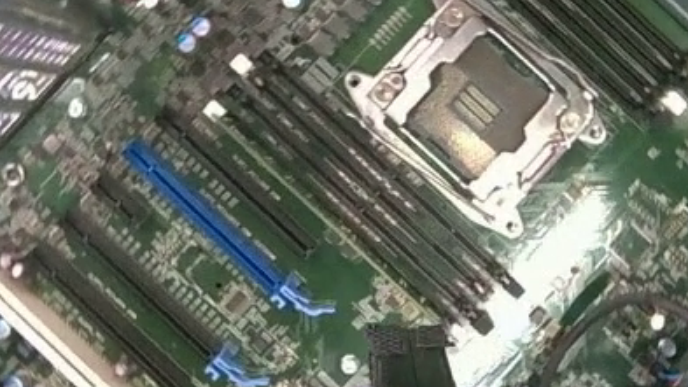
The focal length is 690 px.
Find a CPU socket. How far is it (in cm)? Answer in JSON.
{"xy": [470, 104], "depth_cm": 30.5}
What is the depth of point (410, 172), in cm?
30.5
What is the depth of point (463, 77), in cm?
30.5
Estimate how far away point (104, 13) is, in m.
0.306
